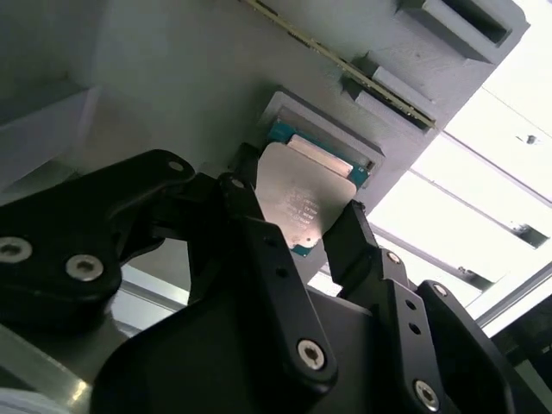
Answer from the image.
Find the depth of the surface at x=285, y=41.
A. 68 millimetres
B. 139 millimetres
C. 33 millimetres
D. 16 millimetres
B. 139 millimetres
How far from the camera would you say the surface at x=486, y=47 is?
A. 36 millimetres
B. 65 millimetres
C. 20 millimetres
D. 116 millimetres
D. 116 millimetres
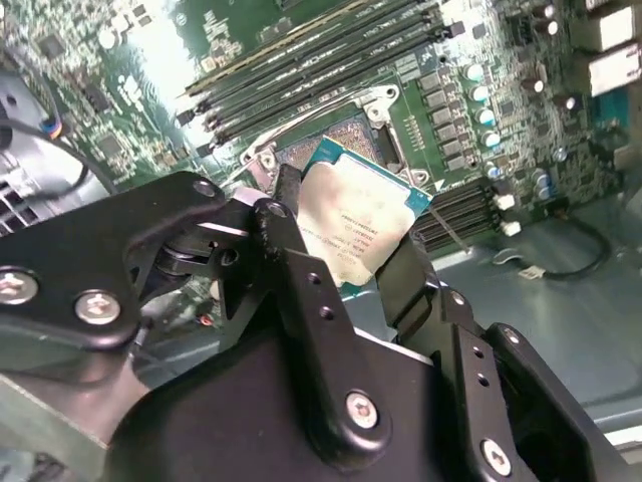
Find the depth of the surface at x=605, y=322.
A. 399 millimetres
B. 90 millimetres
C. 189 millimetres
C. 189 millimetres
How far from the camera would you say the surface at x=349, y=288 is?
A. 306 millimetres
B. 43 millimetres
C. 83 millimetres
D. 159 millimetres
D. 159 millimetres
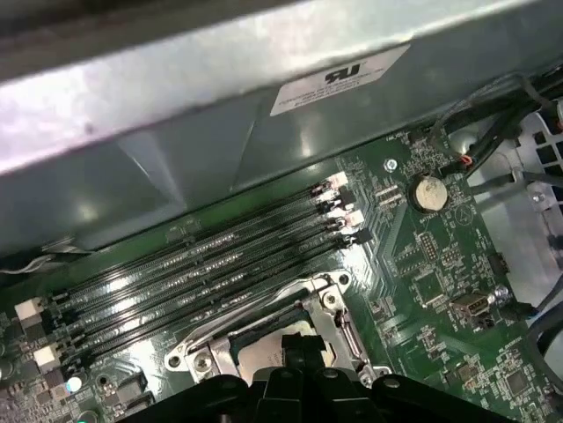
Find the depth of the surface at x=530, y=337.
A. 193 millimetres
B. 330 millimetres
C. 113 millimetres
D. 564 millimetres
A. 193 millimetres
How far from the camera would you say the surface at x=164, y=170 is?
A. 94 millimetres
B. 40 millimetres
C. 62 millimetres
A. 94 millimetres
